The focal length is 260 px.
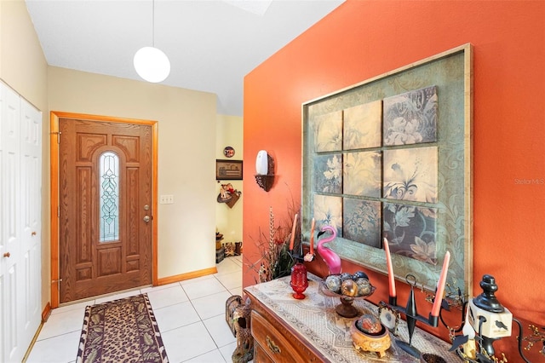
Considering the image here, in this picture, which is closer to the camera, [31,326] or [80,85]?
[31,326]

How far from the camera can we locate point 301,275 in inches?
54.5

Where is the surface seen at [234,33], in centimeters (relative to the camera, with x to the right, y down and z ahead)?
(-31, -120, 209)

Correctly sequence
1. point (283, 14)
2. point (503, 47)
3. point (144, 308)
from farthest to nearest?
point (144, 308), point (283, 14), point (503, 47)

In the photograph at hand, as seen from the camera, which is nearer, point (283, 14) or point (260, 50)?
point (283, 14)

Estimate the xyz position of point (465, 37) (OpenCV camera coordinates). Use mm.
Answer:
(761, -566, 1014)

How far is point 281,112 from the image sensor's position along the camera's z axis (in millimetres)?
2061

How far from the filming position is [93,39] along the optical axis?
88.3 inches

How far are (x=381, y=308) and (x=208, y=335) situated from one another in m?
1.77

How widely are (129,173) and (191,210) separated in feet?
2.84

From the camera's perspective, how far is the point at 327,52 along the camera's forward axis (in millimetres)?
1659

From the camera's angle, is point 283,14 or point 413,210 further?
point 283,14

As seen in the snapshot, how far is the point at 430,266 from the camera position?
1.09 metres

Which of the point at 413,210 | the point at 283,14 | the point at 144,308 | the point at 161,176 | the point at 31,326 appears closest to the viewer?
the point at 413,210

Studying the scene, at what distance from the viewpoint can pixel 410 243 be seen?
1.16 meters

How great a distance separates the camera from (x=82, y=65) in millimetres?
2650

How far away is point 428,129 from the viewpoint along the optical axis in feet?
3.59

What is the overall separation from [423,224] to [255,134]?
1.64 metres

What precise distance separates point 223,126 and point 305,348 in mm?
3875

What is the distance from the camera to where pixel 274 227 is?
83.4 inches

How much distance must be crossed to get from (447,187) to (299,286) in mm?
846

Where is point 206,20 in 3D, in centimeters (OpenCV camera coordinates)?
(-50, -123, 196)

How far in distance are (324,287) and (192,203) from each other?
2518 mm
